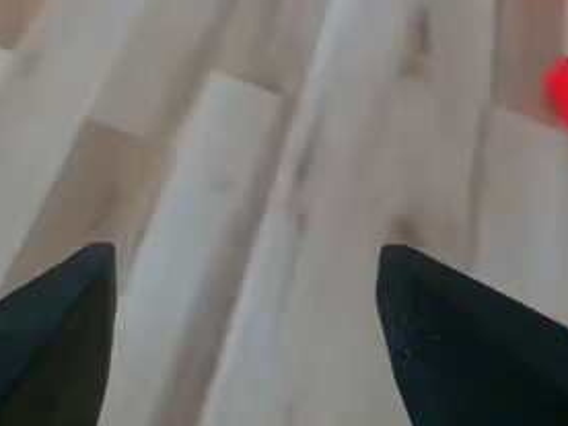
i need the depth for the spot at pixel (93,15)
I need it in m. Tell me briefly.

The distance between the lens and the spot at pixel (93,15) is 0.306 meters.

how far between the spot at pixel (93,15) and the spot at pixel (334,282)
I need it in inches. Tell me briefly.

From the spot at pixel (93,15) to the spot at pixel (334,282) it is 6.6 inches.

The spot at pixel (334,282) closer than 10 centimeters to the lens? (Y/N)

N

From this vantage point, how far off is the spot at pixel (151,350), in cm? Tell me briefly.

The spot at pixel (151,350) is at a depth of 25.4 centimeters.

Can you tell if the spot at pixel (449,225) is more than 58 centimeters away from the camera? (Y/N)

N

